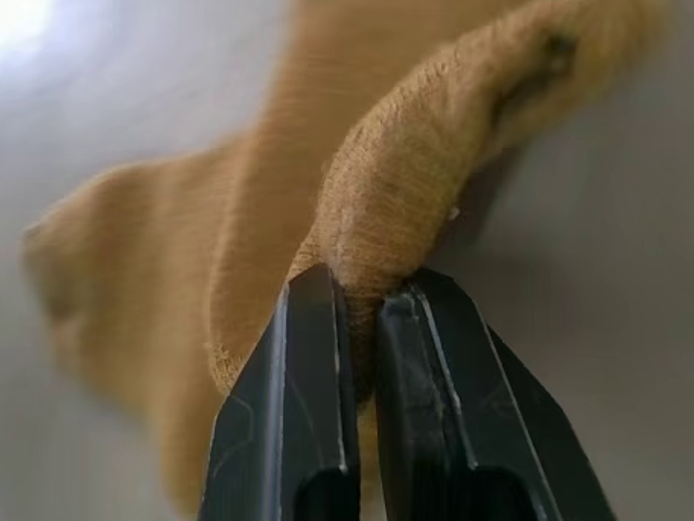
The distance between the lens and the surface at x=547, y=83 is 7.9 cm.
In camera coordinates, the surface at x=248, y=182 has a depth of 12.1 cm.
Of the surface at x=159, y=150 and the surface at x=582, y=194, the camera is closer to the surface at x=582, y=194.
